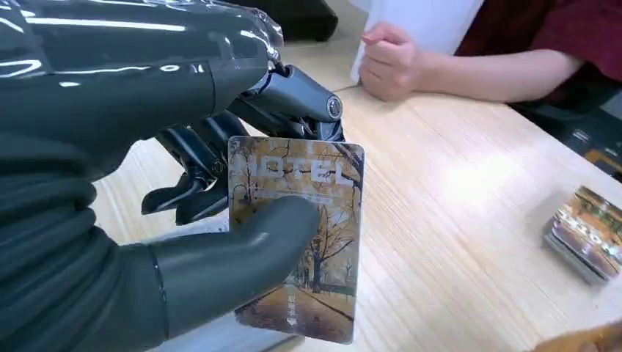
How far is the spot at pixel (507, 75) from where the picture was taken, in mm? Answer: 432 mm
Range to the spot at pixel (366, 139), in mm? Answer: 340 mm
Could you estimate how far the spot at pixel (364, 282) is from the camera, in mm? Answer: 233 mm
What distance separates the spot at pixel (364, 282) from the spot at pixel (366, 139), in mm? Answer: 162 mm
